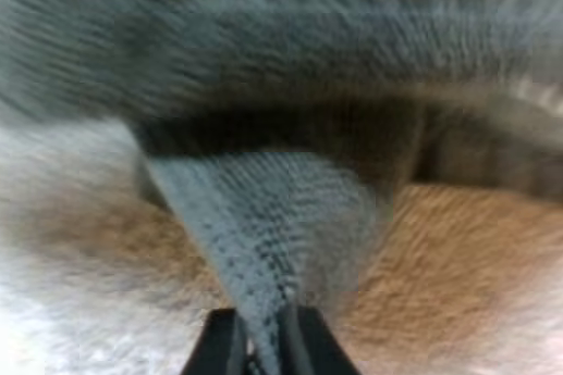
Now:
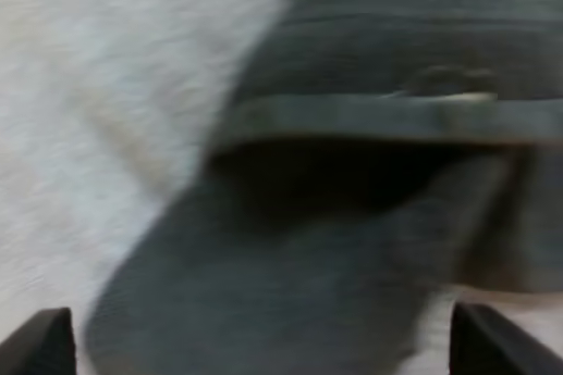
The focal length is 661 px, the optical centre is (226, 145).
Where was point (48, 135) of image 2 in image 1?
out of view
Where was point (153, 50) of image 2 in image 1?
out of view
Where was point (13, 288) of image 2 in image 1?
out of view
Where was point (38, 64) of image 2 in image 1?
out of view
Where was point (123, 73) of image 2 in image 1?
out of view
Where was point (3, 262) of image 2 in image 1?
out of view
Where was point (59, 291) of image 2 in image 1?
out of view
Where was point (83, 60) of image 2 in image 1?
out of view
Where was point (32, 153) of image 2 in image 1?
out of view
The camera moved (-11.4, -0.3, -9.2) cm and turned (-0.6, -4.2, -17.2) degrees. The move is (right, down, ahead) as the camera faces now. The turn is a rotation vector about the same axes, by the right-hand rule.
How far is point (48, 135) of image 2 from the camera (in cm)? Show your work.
Match in image 1: out of view, so can't triangulate
Estimated depth ≈ 31.0 cm
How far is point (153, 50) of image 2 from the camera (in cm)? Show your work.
Match in image 1: out of view, so can't triangulate
Estimated depth ≈ 30.0 cm
